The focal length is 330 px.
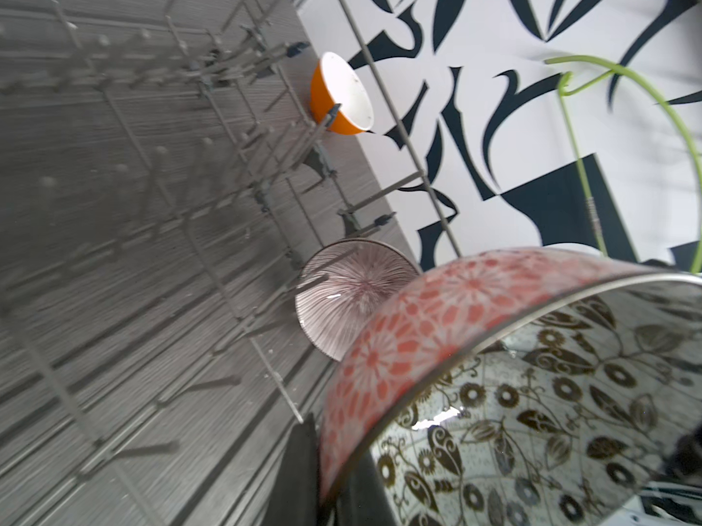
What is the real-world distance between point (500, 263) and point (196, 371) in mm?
236

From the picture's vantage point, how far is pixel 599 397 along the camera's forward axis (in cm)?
13.0

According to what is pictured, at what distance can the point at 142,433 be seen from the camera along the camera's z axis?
0.203m

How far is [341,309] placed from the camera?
30.1 centimetres

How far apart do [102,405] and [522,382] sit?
231mm

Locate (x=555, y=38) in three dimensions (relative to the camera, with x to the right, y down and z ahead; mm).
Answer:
(283, -296, 486)

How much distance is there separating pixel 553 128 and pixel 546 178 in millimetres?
70

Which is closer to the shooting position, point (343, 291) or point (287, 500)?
point (287, 500)

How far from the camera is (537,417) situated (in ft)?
0.462

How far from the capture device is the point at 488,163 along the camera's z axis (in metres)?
0.575

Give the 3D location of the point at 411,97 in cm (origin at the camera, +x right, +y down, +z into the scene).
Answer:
(10.2, -27.0, 58.1)

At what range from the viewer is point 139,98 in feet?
0.886

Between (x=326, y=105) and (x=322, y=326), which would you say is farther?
(x=326, y=105)

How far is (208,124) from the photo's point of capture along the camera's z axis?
327 millimetres

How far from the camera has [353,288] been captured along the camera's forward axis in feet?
0.973

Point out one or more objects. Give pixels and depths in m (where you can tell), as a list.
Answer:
- orange bowl [341, 94]
- striped bowl [351, 300]: 0.300 m

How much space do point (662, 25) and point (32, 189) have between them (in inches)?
27.04

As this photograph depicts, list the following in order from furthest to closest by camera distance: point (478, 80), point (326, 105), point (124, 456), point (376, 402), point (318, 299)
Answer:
point (478, 80) > point (326, 105) > point (318, 299) > point (124, 456) > point (376, 402)
